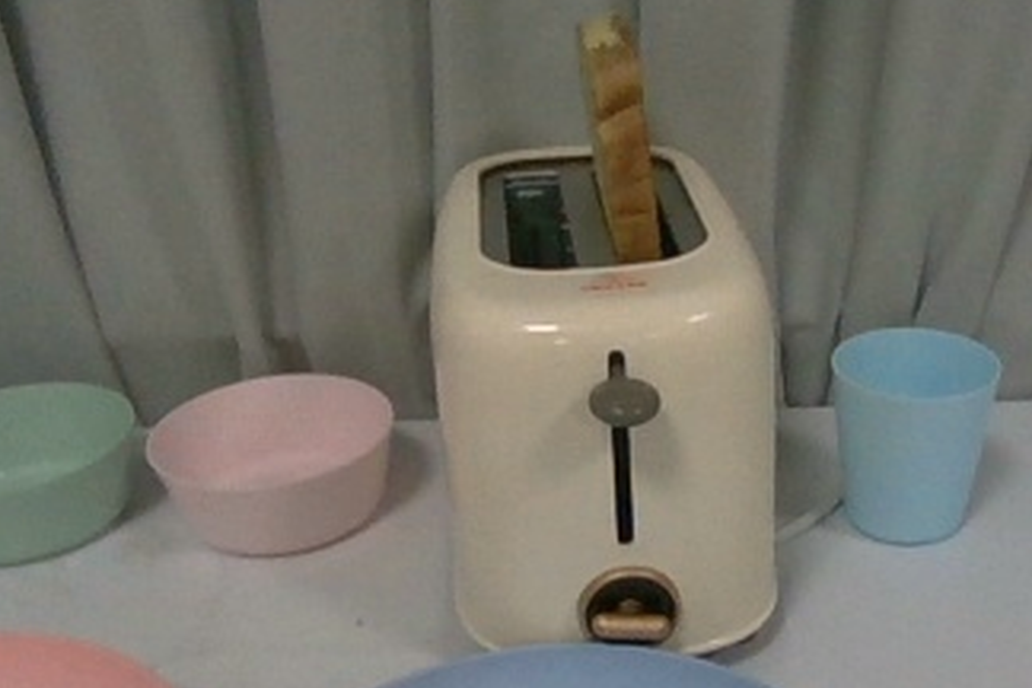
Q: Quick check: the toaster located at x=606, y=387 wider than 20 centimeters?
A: no
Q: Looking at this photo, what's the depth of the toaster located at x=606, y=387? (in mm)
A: I'd say 438 millimeters.
